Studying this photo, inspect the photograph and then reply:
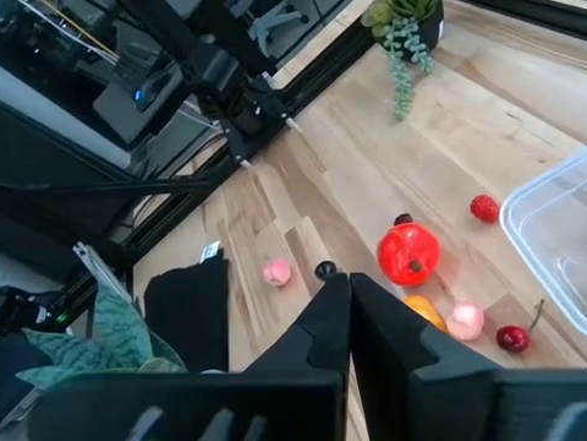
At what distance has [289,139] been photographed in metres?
0.68

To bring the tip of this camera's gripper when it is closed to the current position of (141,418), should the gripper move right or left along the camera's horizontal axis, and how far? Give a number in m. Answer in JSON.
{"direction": "left", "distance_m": 0.030}

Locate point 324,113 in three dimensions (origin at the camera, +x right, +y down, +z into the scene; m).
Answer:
(0.052, -0.176, 0.653)

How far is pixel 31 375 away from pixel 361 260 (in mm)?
320

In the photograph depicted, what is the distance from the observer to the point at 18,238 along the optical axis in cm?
255.2

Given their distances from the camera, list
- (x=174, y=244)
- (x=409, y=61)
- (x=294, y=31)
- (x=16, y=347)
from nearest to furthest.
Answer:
1. (x=409, y=61)
2. (x=174, y=244)
3. (x=16, y=347)
4. (x=294, y=31)

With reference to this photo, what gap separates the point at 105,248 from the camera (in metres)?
0.76

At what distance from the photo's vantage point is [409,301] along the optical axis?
35.9 cm

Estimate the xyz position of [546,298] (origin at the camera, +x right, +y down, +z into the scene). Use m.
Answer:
(0.206, 0.063, 0.312)

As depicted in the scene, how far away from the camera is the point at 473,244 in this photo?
0.38m

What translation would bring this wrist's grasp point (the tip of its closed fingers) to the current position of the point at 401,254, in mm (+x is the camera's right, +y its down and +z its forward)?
(85, 13, 258)

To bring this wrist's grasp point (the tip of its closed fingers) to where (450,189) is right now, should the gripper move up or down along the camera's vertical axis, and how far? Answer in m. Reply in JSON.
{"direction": "up", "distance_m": 0.053}

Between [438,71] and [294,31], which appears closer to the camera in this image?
[438,71]

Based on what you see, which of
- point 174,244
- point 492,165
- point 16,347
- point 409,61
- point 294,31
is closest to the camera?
point 492,165

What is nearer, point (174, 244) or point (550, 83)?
point (550, 83)

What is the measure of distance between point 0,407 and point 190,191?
1.49 meters

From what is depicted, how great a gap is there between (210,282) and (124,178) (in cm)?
325.8

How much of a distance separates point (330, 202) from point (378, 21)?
0.866ft

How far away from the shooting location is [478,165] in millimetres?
415

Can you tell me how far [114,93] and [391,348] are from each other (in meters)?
1.47

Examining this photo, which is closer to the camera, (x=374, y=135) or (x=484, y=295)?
(x=484, y=295)

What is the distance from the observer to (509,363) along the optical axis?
30.6 cm

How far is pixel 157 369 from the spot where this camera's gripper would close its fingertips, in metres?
0.20

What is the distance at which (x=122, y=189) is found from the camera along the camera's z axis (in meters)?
0.70

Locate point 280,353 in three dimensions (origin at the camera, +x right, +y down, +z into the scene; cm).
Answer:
(-0.2, 2.1, 6.4)

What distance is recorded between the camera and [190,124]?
3.35 meters

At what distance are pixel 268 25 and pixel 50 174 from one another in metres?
2.06
